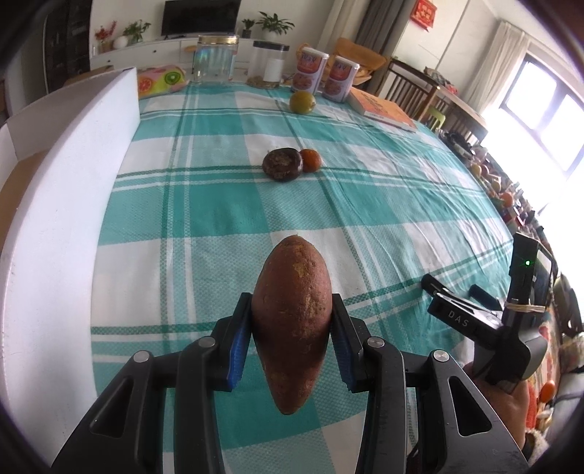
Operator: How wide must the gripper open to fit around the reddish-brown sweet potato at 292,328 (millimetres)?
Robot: 37 mm wide.
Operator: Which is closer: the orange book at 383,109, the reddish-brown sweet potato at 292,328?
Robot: The nearer one is the reddish-brown sweet potato.
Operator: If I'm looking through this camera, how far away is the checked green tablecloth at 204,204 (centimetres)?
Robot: 21.0 cm, roughly.
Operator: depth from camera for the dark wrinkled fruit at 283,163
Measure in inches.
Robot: Roughly 9.6 in.
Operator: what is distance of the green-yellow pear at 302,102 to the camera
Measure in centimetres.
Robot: I'd estimate 35.2 cm.
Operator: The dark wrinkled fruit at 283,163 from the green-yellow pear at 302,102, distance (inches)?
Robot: roughly 7.9 in
